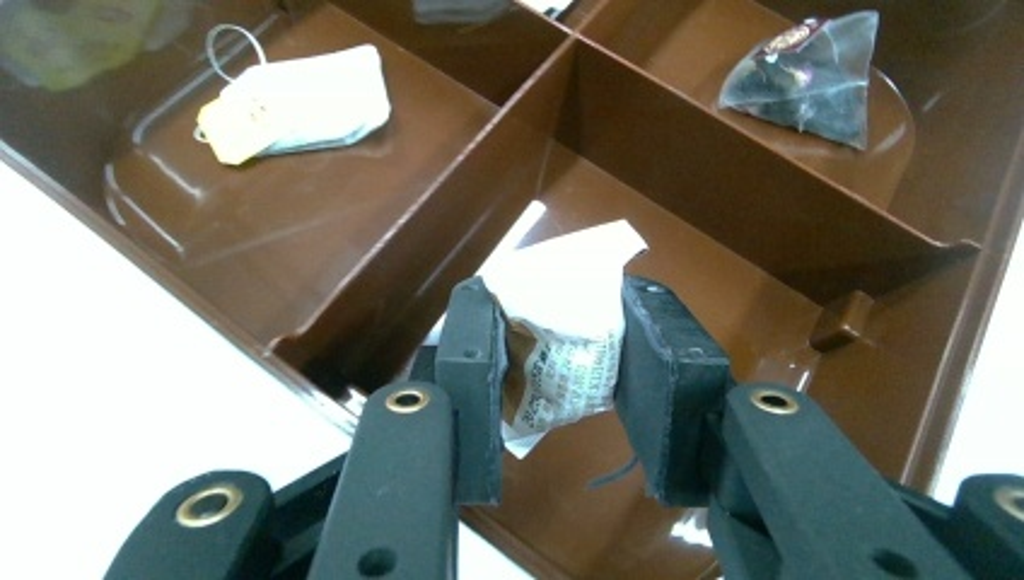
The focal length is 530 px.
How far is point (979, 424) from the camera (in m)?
0.17
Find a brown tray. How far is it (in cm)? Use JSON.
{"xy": [677, 165], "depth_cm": 17.2}
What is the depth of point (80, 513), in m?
0.14
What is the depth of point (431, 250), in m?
0.16
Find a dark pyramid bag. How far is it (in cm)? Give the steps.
Location: (817, 78)
Opposite edges: (736, 66), (868, 80)
Size in pixels = √((868 - 736)² + (80 - 66)²) = 133 px
Physical size ≈ 4.7 cm
Distance = focal length · physical size / size in pixels = 530 · 4.7 / 133 = 18.7 cm
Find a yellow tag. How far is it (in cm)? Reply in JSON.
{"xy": [240, 131], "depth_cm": 18.3}
